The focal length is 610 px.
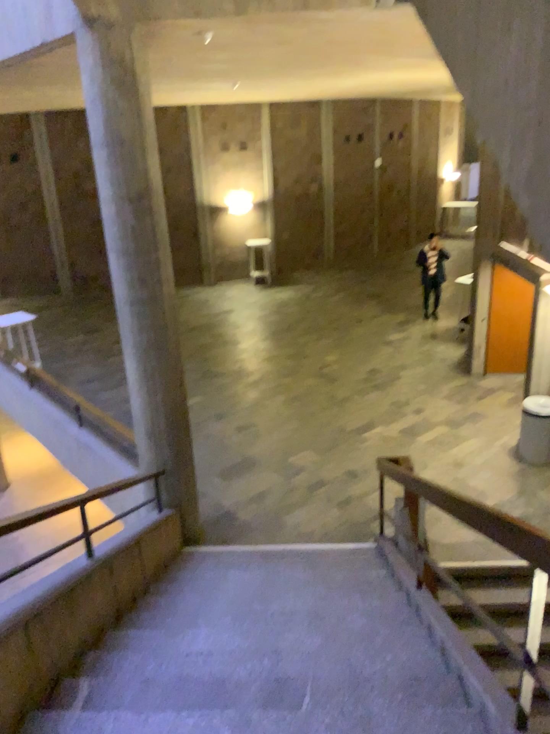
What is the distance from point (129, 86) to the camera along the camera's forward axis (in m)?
4.82

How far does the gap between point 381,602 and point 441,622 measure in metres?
0.64

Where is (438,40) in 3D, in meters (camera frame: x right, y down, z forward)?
(1.05, -2.04, 3.89)

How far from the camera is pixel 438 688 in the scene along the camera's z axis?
8.77ft

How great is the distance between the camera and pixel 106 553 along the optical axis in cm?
366

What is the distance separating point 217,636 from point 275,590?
82 cm

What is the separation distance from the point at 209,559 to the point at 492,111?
3827 mm

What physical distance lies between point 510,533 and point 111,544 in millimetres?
2502

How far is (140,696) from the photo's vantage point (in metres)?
2.67

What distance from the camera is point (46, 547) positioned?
3.15m

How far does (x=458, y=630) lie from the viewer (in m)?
3.05

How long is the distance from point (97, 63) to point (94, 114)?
37cm

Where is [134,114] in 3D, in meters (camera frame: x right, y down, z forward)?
(-1.12, -1.97, 4.92)

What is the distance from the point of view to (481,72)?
2.95m

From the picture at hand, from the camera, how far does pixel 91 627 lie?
134 inches

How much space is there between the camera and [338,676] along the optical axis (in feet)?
9.36

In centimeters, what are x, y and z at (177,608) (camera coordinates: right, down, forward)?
(-61, 158, 386)
